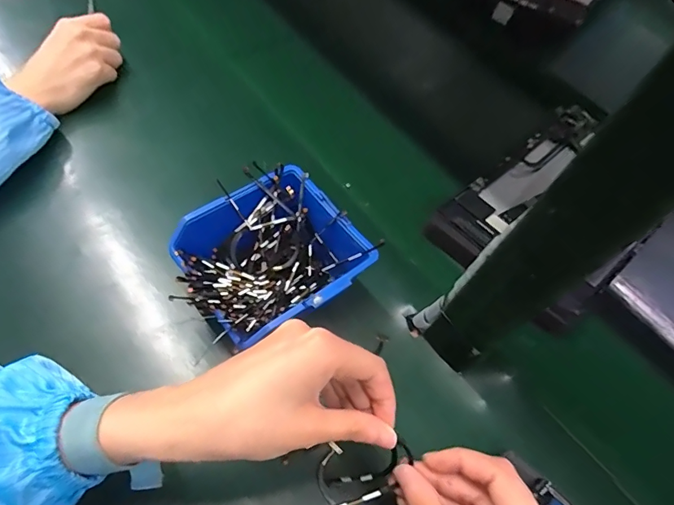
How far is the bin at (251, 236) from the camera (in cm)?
35.1
